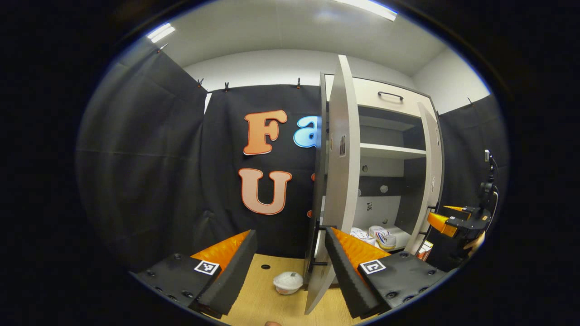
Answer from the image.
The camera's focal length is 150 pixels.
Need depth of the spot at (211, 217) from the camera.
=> 784 mm
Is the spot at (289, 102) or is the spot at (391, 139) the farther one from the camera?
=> the spot at (289, 102)
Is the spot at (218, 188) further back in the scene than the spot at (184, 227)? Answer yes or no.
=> yes
